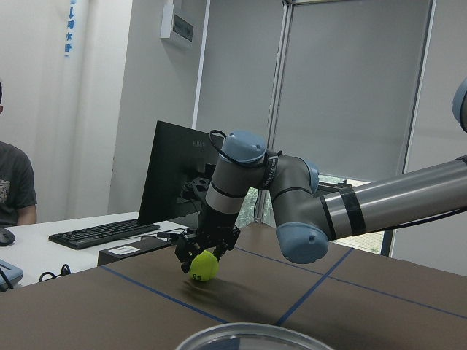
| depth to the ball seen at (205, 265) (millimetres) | 718 |
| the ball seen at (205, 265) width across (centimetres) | 6.4 |
